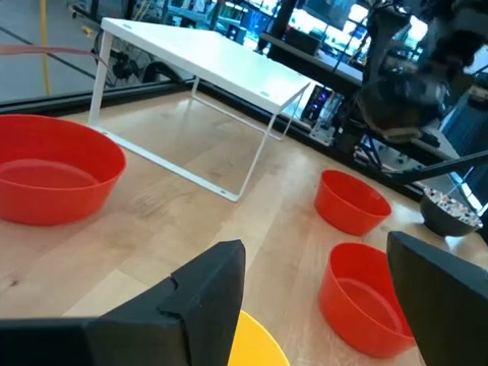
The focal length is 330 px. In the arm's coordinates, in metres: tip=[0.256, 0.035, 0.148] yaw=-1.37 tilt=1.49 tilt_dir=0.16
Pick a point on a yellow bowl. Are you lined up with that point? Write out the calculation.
Yellow bowl: pixel (256, 351)
Where the gripper would land if lowered vertically: below the picture
Gap right in the picture ~ 0.024 m
Gap up in the picture ~ 0.054 m
Picture right, in the arm's axes = (cos(yaw), sin(yaw)) = (cos(-1.37), sin(-1.37)) = (0.199, -0.980)
Picture up, in the arm's axes = (-sin(yaw), cos(yaw)) = (0.980, 0.199)
Move = gap right * picture right + gap up * picture up = 0.024 * (0.199, -0.980) + 0.054 * (0.980, 0.199) = (0.058, -0.013) m
New position = tip + move = (0.256, 0.035) + (0.058, -0.013) = (0.314, 0.022) m
Distance to move = sqrt(0.058**2 + (-0.013)**2) = 0.059 m
Lined up (within 0.02 m)? 0.059 >= 0.02, so no
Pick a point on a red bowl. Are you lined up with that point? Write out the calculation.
Red bowl: pixel (44, 166)
Where the gripper would land if lowered vertically: below the picture
Gap right in the picture ~ -0.201 m
Gap up in the picture ~ 0.204 m
Picture right, in the arm's axes = (cos(yaw), sin(yaw)) = (cos(-1.37), sin(-1.37)) = (0.199, -0.980)
Picture up, in the arm's axes = (-sin(yaw), cos(yaw)) = (0.980, 0.199)
Move = gap right * picture right + gap up * picture up = -0.201 * (0.199, -0.980) + 0.204 * (0.980, 0.199) = (0.160, 0.238) m
New position = tip + move = (0.256, 0.035) + (0.160, 0.238) = (0.416, 0.273) m
Distance to move = sqrt(0.160**2 + 0.238**2) = 0.287 m
Lined up (within 0.02 m)? 0.287 >= 0.02, so no
